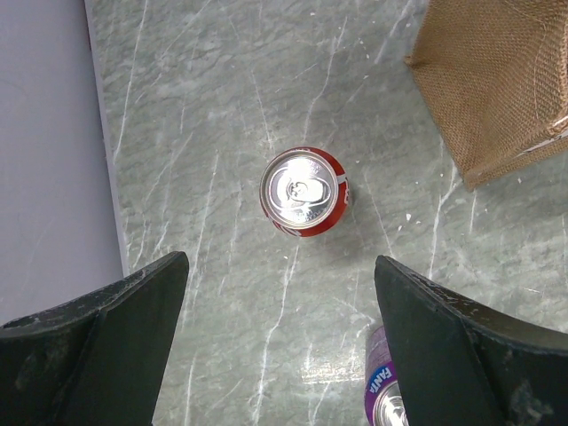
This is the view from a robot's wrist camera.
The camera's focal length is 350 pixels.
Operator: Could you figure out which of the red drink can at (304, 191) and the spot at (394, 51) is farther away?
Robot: The spot at (394, 51)
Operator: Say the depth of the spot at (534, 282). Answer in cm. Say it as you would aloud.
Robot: Thirty centimetres
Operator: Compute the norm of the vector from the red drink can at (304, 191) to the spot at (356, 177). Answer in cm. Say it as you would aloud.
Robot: Twelve centimetres
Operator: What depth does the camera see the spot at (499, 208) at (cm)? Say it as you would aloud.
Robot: Thirty-one centimetres
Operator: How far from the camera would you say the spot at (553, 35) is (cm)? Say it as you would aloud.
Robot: Eighteen centimetres
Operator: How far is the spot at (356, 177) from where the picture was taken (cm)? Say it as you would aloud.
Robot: Thirty-four centimetres
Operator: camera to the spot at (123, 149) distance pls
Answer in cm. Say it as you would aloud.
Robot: Forty centimetres
